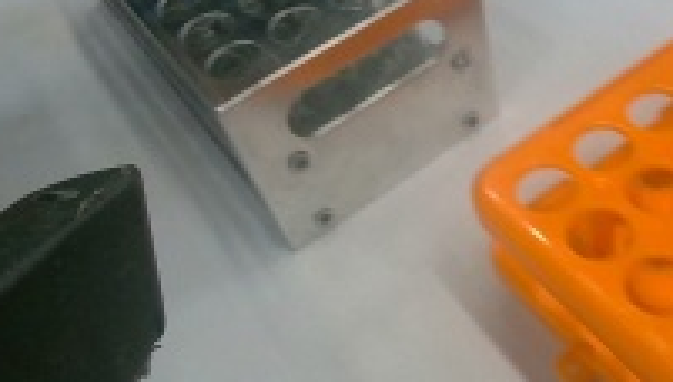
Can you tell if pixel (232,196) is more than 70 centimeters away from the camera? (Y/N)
N
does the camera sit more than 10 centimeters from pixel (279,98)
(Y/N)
Y
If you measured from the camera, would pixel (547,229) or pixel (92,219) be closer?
Pixel (92,219) is closer.
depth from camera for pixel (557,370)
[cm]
It's 20.1 centimeters away.
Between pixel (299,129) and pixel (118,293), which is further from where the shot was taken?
My answer is pixel (299,129).
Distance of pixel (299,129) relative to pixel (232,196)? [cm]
Close to 6.6 centimeters.
